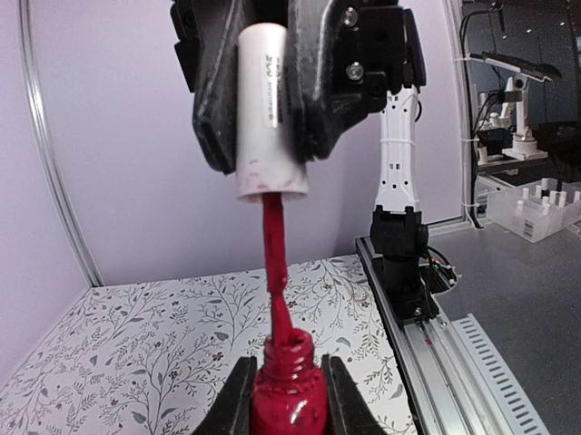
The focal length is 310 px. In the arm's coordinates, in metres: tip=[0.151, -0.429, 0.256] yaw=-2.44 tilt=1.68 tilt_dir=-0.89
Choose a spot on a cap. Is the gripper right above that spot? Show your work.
Cap: pixel (270, 119)
Going straight down, the gripper lands at: (288, 369)
Offset right in the image ≈ 0.010 m (measured parallel to the ground, though from here the point appears left of the landing spot)
Offset up in the image ≈ -0.006 m (measured parallel to the ground, though from here the point appears above the landing spot)
Image right, in the arm's axes = (cos(yaw), sin(yaw)) = (cos(-2.44), sin(-2.44)) = (-0.764, -0.645)
Image up, in the arm's axes = (-sin(yaw), cos(yaw)) = (0.645, -0.764)
Move = offset right · image right + offset up · image up = 0.010 · (-0.764, -0.645) + (-0.006) · (0.645, -0.764) = (-0.012, -0.002) m
Target = tip + move = (0.151, -0.429) + (-0.012, -0.002) = (0.139, -0.431) m
Distance to move = √((-0.012)² + (-0.002)²) = 0.012 m
Lined up (within 0.02 m)? 0.012 < 0.02, so yes
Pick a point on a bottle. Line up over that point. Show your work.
Bottle: pixel (289, 402)
Going straight down, the gripper lands at: (288, 369)
Offset right in the image ≈ 0.004 m
Offset up in the image ≈ -0.027 m
Image right, in the arm's axes = (cos(yaw), sin(yaw)) = (cos(-2.44), sin(-2.44)) = (-0.764, -0.645)
Image up, in the arm's axes = (-sin(yaw), cos(yaw)) = (0.645, -0.764)
Move = offset right · image right + offset up · image up = 0.004 · (-0.764, -0.645) + (-0.027) · (0.645, -0.764) = (-0.020, 0.018) m
Target = tip + move = (0.151, -0.429) + (-0.020, 0.018) = (0.131, -0.411) m
Distance to move = √((-0.020)² + 0.018²) = 0.027 m
Lined up before the move (within 0.02 m)? 0.027 ≥ 0.02, so no
